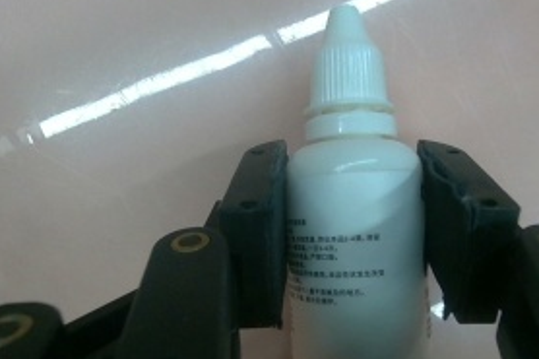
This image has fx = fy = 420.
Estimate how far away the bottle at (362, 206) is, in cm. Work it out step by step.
Actual size: about 2.7 cm
Edges: (288, 210), (421, 204)
Size in the image = sqrt((421 - 288)^2 + (210 - 204)^2) = 133 px
Distance = focal length * actual size / size in the image = 420 * 2.7 / 133 = 8.5 cm
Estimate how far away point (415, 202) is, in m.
0.084
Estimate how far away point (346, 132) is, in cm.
8.2
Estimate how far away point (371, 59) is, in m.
0.084
